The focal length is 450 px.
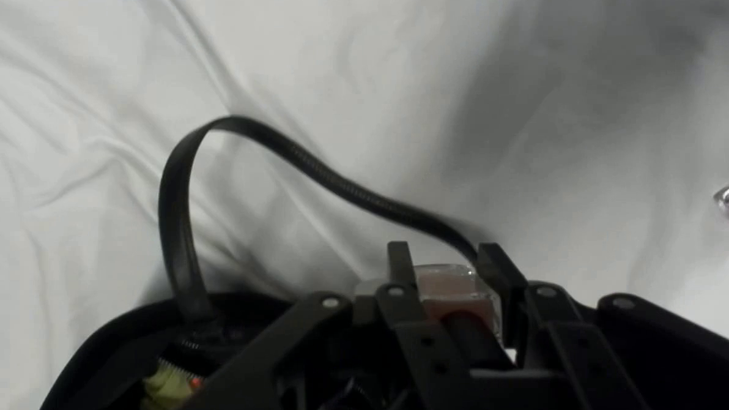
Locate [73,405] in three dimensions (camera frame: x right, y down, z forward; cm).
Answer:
(-14.4, 9.9, 22.2)

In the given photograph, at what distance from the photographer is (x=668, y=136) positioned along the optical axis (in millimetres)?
266

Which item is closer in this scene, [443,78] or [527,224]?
[443,78]

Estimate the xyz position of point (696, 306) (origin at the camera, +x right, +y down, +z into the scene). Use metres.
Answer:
(0.223, 0.068, 0.300)

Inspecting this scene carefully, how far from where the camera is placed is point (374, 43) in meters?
0.273

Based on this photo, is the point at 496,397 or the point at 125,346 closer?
the point at 496,397

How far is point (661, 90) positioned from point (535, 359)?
0.218 meters

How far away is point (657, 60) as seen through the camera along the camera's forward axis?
0.253 m

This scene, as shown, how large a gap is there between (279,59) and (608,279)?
262 mm

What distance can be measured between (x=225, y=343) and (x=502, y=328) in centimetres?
17.4

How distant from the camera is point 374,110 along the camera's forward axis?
0.941ft

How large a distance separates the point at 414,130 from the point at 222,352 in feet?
0.604

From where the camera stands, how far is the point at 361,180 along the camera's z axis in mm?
304

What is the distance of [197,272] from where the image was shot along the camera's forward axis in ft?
0.704

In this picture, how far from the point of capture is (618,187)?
0.281 meters

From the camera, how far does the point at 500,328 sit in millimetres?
143

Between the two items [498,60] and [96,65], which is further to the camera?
[96,65]
